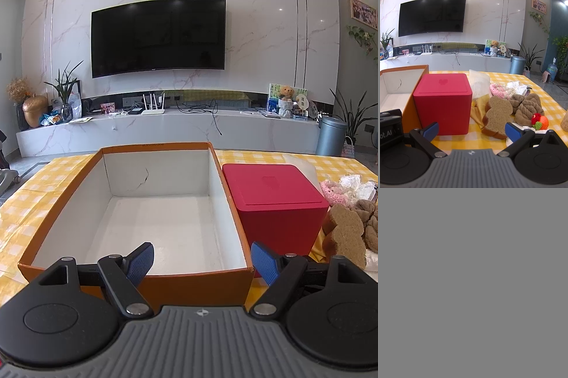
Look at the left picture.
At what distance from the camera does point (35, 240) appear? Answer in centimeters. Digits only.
17.3
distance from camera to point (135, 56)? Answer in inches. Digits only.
60.3
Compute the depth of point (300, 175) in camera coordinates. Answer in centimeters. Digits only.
27.3
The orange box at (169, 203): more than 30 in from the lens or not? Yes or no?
No.
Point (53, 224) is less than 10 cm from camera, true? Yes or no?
No.
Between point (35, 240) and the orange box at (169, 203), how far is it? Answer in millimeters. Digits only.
264
